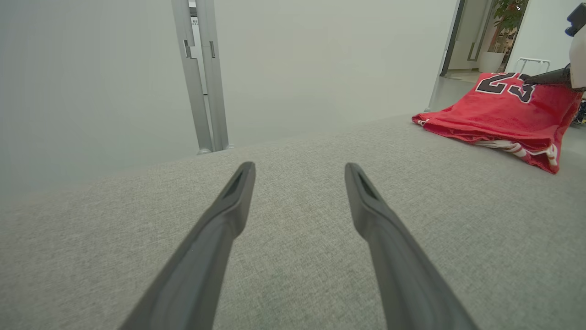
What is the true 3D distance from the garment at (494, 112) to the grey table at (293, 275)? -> The distance separating the garment at (494, 112) and the grey table at (293, 275) is roughly 40.8cm.
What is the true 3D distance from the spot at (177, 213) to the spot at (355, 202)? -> The distance separating the spot at (177, 213) and the spot at (355, 202) is roughly 15.9cm.
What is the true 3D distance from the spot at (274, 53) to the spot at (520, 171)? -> The distance separating the spot at (274, 53) and the spot at (520, 171) is roughly 54.6cm.
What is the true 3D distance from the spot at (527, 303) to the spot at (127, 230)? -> The distance separating the spot at (527, 303) and the spot at (127, 230) is roughly 27.9cm.
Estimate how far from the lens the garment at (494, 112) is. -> The estimated depth of the garment at (494, 112) from the camera is 34.5cm.
